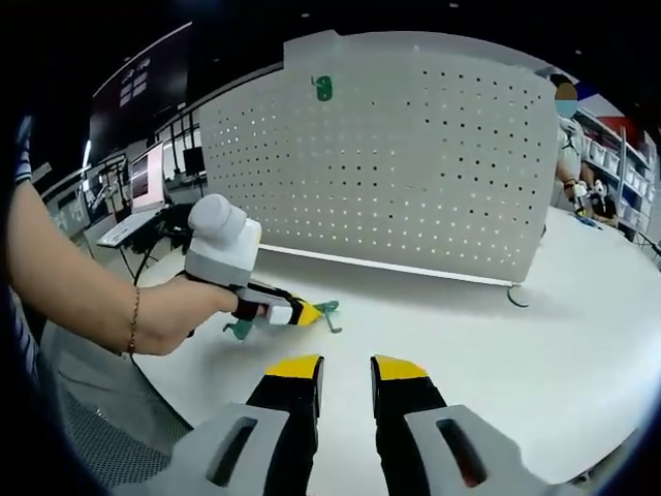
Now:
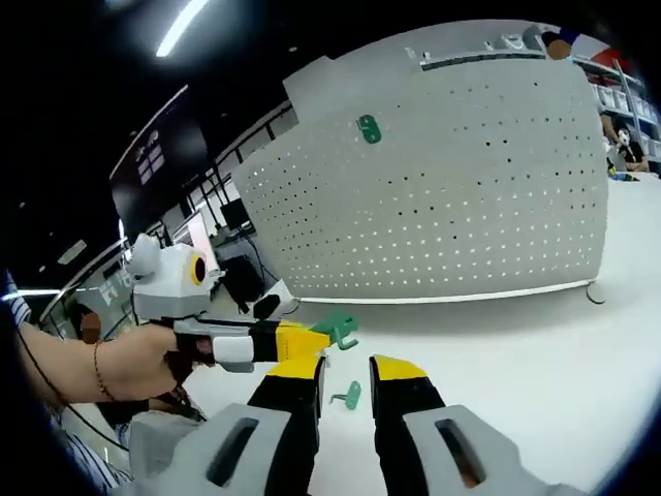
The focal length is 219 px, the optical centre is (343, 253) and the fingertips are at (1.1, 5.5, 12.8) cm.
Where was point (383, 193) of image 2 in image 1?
[333, 161]
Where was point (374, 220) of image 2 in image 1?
[319, 184]
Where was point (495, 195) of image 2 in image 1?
[438, 187]
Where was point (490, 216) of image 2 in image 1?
[429, 205]
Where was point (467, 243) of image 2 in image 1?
[401, 224]
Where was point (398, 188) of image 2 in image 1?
[345, 157]
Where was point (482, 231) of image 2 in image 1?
[418, 218]
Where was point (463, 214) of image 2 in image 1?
[403, 197]
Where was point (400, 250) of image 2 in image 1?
[336, 217]
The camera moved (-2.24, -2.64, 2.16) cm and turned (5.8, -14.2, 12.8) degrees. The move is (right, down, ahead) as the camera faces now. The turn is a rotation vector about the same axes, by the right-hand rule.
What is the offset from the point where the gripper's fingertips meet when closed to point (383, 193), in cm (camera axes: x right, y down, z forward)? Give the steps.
Same point in image 1: (333, 161)
Lens distortion: too large to triangulate
Depth ~ 31.7 cm
Right of the camera ~ 6.0 cm
Down from the camera ~ -9.1 cm
From the fingertips = (right, down, depth) - fingertips = (6.0, -9.1, 31.7) - (1.1, 5.5, 12.8) = (4.9, -14.6, 18.9) cm
Is that point where the fingertips would close? no
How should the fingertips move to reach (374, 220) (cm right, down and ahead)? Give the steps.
Same point in image 1: (319, 184)
Lens distortion: too large to triangulate
Depth ~ 34.8 cm
Right of the camera ~ 4.9 cm
Down from the camera ~ -5.4 cm
From the fingertips = (right, down, depth) - fingertips = (4.9, -5.4, 34.8) - (1.1, 5.5, 12.8) = (3.8, -10.9, 22.0) cm
Is that point where the fingertips would close? no
